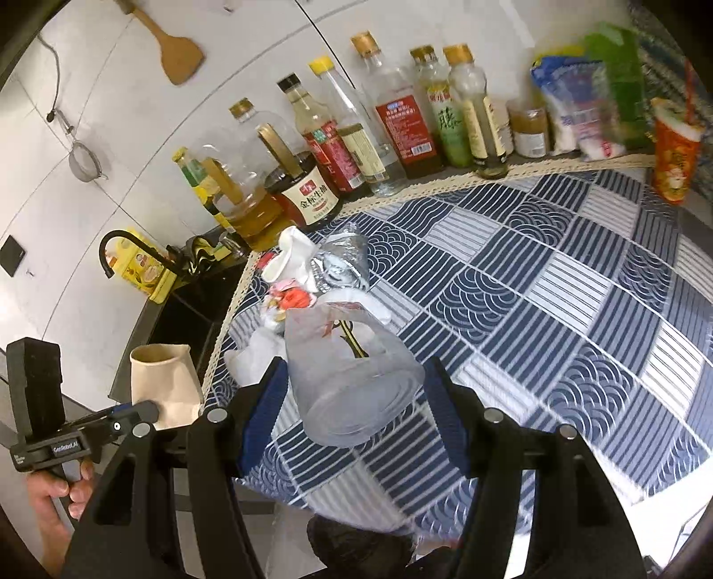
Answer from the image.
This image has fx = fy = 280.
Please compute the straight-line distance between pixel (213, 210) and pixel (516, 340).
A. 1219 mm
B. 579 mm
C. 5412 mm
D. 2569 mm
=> B
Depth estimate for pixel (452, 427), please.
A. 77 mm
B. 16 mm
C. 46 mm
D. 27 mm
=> A
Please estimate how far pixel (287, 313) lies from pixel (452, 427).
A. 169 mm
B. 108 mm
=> B
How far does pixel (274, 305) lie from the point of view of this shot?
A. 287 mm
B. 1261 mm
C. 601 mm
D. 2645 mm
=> A
